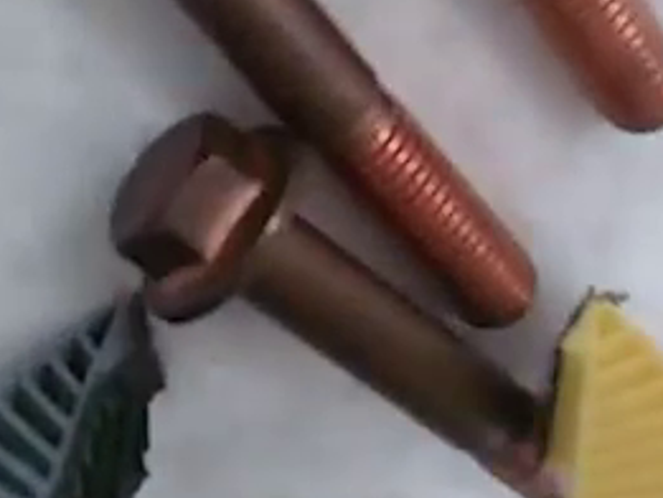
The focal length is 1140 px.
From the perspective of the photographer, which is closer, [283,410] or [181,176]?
[181,176]

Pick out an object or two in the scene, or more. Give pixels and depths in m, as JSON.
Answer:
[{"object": "bolt", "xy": [293, 265], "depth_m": 0.106}]

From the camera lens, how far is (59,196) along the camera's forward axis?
0.111m

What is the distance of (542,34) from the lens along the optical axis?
112mm

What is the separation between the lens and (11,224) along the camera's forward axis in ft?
0.362

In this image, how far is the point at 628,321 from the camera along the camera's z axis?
0.390 feet

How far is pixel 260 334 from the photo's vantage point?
12.0 cm

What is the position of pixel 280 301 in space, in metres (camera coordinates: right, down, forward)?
(-0.005, 0.005, 0.107)

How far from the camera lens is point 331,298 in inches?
4.28

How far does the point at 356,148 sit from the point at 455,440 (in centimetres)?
3.4

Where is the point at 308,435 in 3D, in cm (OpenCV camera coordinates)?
(-0.3, 2.0, 12.6)

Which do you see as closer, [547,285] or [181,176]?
[181,176]

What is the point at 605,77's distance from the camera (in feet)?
0.363

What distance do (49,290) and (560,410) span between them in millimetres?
51

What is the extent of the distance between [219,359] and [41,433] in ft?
0.071

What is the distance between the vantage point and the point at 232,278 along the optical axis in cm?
10.3

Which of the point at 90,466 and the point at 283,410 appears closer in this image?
the point at 90,466
